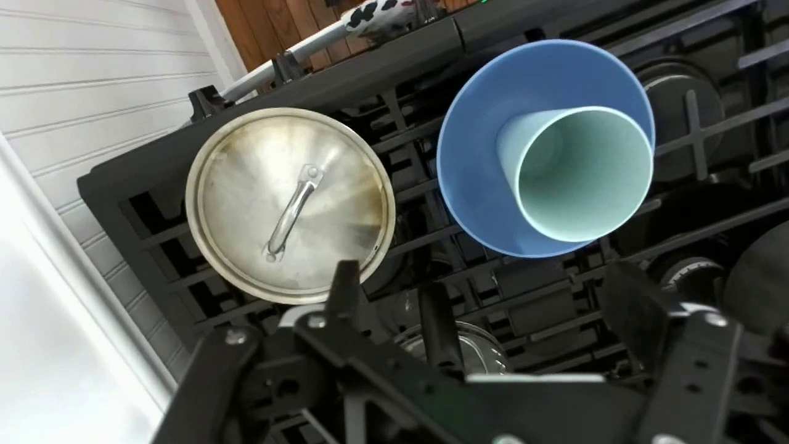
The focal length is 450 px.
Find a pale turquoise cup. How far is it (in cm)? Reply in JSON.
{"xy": [579, 176], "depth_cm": 36.0}
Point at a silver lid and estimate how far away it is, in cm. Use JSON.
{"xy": [259, 191], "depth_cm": 42.2}
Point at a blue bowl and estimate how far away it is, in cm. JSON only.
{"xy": [471, 161], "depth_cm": 38.8}
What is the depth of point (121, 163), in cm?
42.1
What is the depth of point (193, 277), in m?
0.46
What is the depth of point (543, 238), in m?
0.38
